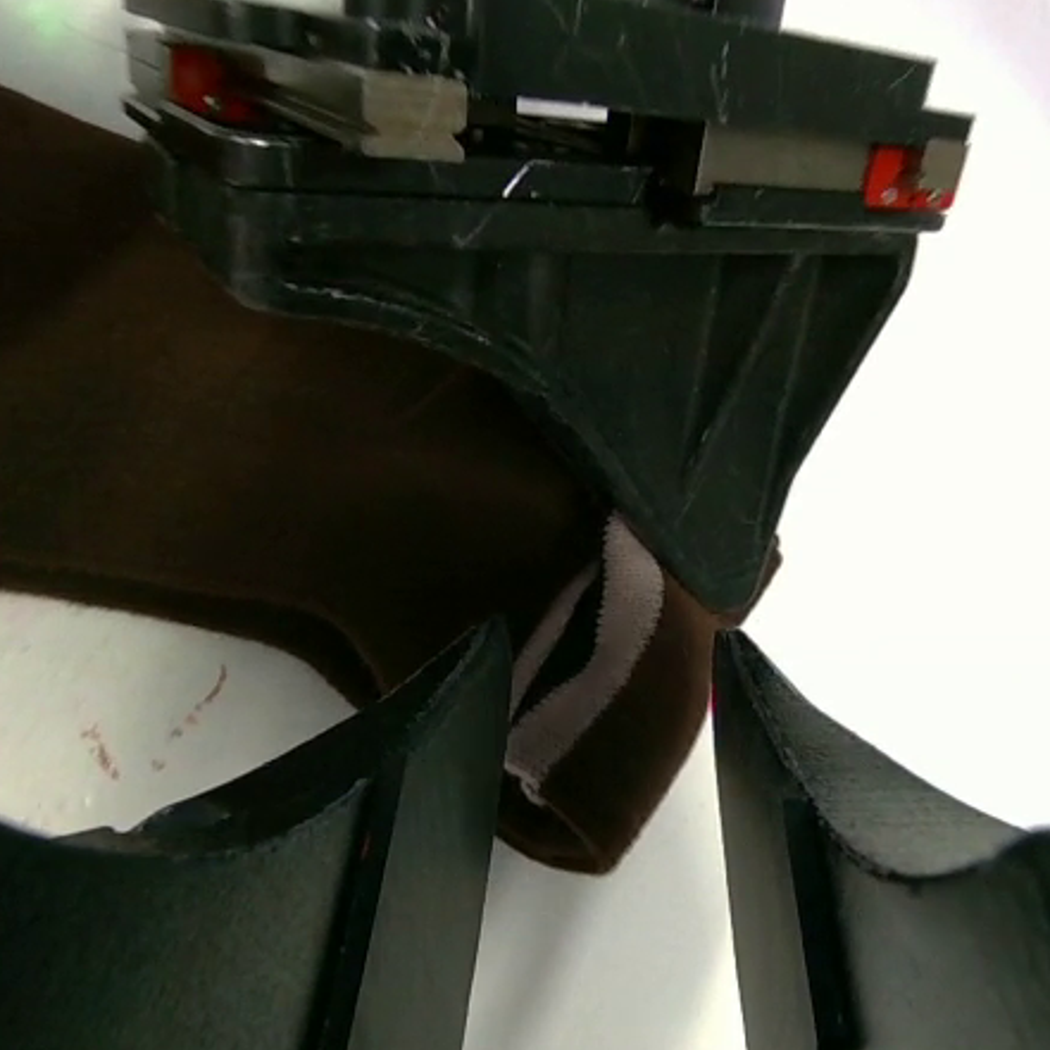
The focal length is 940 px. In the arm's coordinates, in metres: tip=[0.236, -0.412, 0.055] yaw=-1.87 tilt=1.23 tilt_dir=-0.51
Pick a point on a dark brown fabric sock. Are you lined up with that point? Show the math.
Dark brown fabric sock: at (113, 436)
Spot straight below the gripper: (530, 671)
Gap right in the picture ≈ -0.075 m
Gap up in the picture ≈ 0.032 m
Picture right, in the arm's axes = (cos(yaw), sin(yaw)) = (cos(-1.87), sin(-1.87)) = (-0.295, -0.956)
Picture up, in the arm's axes = (-sin(yaw), cos(yaw)) = (0.956, -0.295)
Move = gap right × picture right + gap up × picture up = -0.075 × (-0.295, -0.956) + 0.032 × (0.956, -0.295) = (0.053, 0.062) m
Goal = tip + move = (0.236, -0.412) + (0.053, 0.062) = (0.289, -0.350) m
Length of the move = √(0.053² + 0.062²) = 0.082 m
Lined up (within 0.02 m)? 0.082 ≥ 0.02, so no
